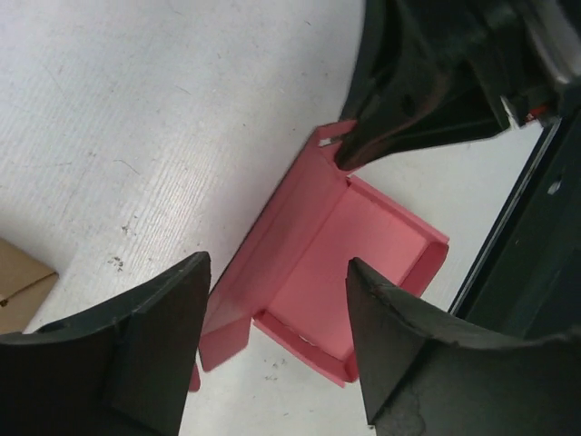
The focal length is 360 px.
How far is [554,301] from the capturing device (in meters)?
0.327

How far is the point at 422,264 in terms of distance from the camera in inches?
10.88

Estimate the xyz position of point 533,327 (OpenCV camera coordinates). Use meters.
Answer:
(0.227, 0.097, 0.327)

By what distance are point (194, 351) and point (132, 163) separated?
17.4cm

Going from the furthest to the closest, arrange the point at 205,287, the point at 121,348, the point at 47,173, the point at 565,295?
the point at 565,295, the point at 47,173, the point at 205,287, the point at 121,348

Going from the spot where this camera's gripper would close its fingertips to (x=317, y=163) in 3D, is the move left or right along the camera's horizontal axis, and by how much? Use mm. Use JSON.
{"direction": "right", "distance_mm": 20}

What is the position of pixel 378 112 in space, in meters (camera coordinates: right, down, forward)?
(0.036, -0.044, 0.143)

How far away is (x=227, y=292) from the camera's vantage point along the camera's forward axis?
18.0 centimetres

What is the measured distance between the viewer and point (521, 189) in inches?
12.23

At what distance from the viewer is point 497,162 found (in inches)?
11.94

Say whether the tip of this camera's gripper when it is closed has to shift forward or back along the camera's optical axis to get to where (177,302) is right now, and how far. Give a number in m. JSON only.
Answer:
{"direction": "back", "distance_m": 0.039}

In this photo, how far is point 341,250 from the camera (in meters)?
0.281

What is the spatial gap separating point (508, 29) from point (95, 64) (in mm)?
253

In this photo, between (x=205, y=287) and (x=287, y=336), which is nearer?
(x=205, y=287)

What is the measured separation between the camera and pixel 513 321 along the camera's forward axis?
12.70 inches

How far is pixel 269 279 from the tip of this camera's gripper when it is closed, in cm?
8.9

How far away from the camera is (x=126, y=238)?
0.860 feet

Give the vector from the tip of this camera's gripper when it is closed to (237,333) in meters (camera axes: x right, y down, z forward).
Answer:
(-0.027, 0.053, 0.073)

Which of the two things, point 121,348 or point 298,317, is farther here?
point 298,317

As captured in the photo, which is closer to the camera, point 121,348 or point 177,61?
point 121,348

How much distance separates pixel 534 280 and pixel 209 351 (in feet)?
0.976

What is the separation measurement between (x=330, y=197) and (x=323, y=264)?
0.059m

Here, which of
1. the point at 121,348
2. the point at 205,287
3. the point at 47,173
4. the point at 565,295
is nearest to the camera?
the point at 121,348

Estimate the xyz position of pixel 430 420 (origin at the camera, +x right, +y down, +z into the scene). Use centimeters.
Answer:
(2.6, 3.7, 6.5)

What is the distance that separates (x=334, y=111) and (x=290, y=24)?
2.78 inches

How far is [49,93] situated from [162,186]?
0.319 feet

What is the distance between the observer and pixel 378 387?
0.097 m
